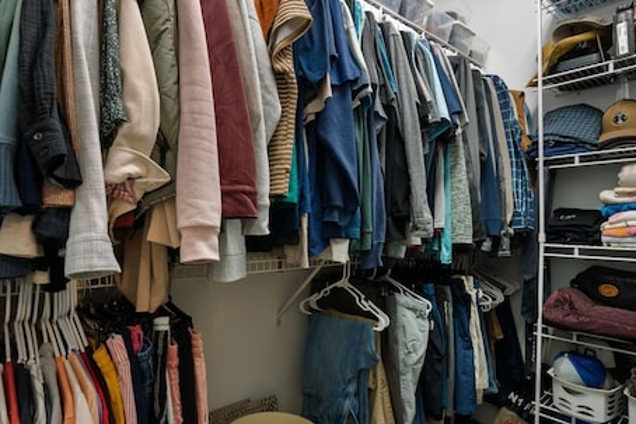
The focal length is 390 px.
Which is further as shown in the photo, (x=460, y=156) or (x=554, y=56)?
(x=554, y=56)

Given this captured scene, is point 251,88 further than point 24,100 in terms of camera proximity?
Yes

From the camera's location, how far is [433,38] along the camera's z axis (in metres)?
1.99

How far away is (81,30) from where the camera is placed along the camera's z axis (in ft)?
2.12

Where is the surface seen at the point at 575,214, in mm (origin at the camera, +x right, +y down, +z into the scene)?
(1217, 15, 1915)

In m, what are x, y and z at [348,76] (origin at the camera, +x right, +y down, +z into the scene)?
(0.08, -0.36, 1.06)

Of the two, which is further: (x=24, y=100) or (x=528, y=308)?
(x=528, y=308)

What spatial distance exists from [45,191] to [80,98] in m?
0.16

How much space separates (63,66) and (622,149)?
2052mm

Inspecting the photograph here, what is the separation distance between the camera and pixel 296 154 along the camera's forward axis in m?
1.02

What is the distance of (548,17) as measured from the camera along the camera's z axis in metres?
2.22

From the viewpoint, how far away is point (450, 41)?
83.6 inches

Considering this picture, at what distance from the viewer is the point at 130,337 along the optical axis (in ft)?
2.85

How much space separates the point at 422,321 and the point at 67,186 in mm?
1263

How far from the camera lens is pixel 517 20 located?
2.36 meters

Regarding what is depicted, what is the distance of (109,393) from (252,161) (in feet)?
1.84

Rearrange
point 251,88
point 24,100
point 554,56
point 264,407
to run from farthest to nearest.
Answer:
point 554,56 > point 264,407 > point 251,88 > point 24,100

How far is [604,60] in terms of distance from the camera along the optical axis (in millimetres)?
1859

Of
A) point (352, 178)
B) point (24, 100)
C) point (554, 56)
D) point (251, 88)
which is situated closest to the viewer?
point (24, 100)

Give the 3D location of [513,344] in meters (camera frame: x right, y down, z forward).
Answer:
(1.04, 0.71, 2.14)

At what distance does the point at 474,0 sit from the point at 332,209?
7.24ft

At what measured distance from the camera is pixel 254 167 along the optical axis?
31.7 inches

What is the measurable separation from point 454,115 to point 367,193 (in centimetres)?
57
